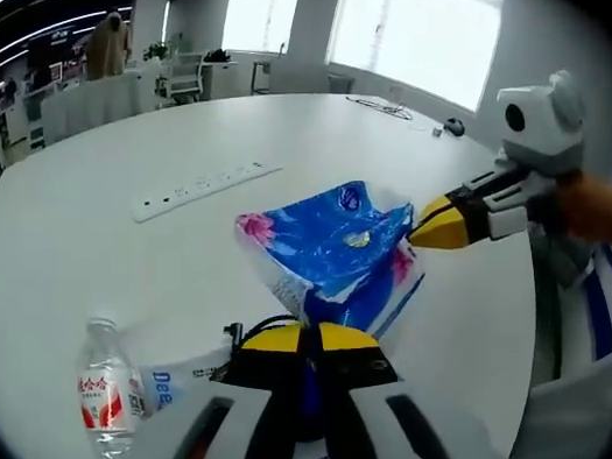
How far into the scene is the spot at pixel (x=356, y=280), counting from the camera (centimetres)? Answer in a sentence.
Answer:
Relative to the camera, the spot at pixel (x=356, y=280) sits at a depth of 13.6 centimetres.
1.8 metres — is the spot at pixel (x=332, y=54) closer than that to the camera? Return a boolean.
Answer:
false
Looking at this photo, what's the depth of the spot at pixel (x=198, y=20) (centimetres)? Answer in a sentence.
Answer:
From the viewpoint of this photo, the spot at pixel (x=198, y=20) is 331.6 centimetres away.
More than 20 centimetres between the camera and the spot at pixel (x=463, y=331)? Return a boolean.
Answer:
true
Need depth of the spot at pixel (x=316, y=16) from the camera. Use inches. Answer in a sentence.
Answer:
Along the camera's viewing axis, the spot at pixel (x=316, y=16) is 82.0 inches out.
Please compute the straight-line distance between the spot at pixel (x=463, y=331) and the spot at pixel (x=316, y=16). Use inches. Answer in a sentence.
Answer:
Measured in 3D, the distance from the spot at pixel (x=463, y=331) to the spot at pixel (x=316, y=16) is 126.1 inches.
